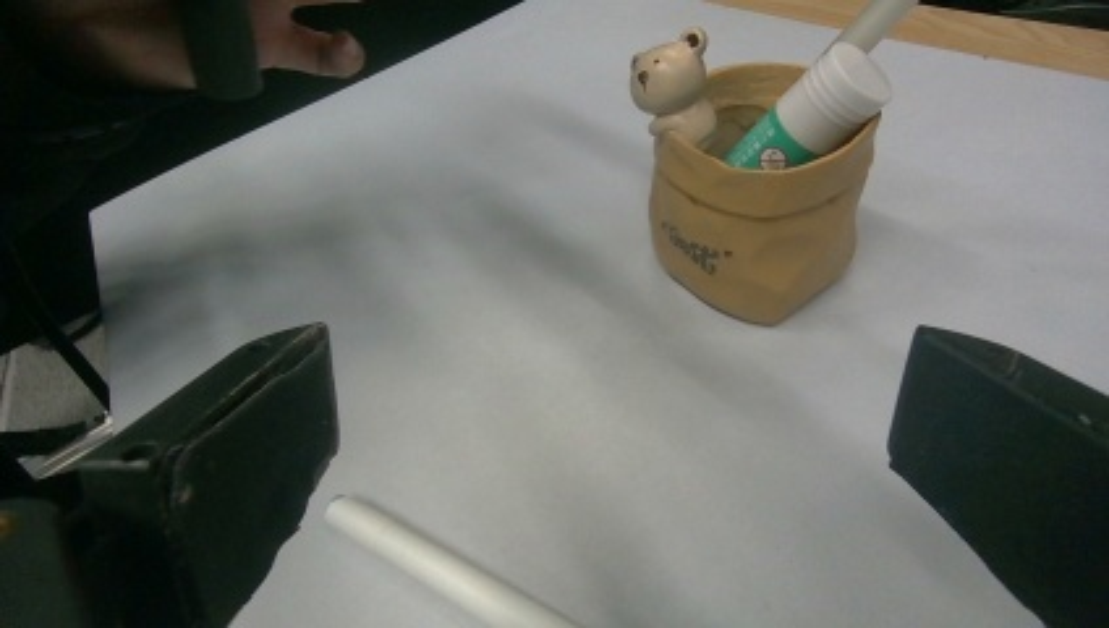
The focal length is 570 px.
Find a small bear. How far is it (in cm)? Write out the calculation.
Location: (668, 69)
Opposite edges: (631, 93), (704, 85)
Span in pixels = sqrt((704 - 631)**2 + (93 - 85)**2) = 73 px
True span ~ 2.5 cm
Depth = focal length * true span / span in pixels = 570 * 2.5 / 73 = 19.5 cm
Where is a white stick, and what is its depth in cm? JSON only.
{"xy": [482, 595], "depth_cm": 17.4}
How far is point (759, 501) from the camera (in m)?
0.19
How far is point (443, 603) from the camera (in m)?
0.19
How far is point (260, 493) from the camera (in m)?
0.07
